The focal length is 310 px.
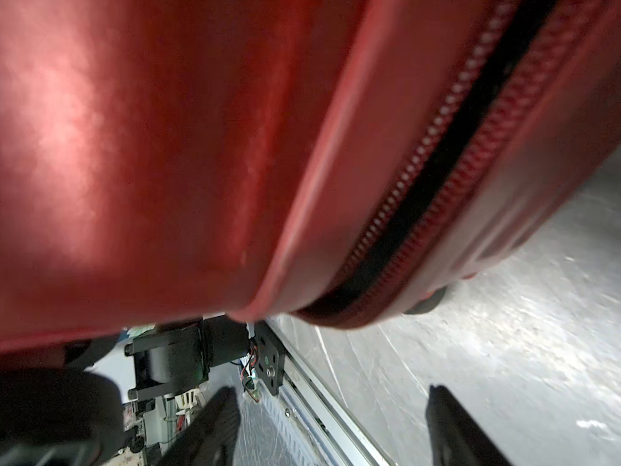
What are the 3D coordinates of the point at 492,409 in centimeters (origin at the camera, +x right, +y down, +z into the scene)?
(10.6, 9.6, 17.2)

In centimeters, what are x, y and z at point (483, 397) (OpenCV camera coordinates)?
(10.3, 9.1, 17.7)

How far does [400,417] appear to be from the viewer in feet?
0.767

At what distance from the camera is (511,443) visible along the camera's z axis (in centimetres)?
16.5

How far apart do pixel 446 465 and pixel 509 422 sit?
12.3 centimetres

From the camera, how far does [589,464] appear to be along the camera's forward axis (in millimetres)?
136

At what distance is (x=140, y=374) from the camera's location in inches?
14.96

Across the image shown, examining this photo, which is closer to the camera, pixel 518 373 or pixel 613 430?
pixel 613 430

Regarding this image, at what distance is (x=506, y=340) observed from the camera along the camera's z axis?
16.3cm

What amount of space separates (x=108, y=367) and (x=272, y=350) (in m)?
0.189

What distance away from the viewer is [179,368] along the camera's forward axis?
1.264ft

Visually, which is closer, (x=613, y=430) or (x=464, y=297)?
(x=613, y=430)

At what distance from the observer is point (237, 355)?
449 mm

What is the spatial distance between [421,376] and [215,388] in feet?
1.490

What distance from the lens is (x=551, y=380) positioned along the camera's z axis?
0.146m

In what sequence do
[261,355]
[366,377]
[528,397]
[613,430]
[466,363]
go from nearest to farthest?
1. [613,430]
2. [528,397]
3. [466,363]
4. [366,377]
5. [261,355]

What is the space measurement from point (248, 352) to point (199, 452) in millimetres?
410

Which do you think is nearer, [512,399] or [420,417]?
[512,399]

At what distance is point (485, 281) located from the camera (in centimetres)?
17.0

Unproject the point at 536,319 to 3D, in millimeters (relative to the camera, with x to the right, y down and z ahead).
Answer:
(115, 41, 150)

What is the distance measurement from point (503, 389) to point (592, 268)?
0.260ft

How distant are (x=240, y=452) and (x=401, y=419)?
1.488ft

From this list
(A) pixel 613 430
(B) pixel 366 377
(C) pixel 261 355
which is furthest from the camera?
(C) pixel 261 355
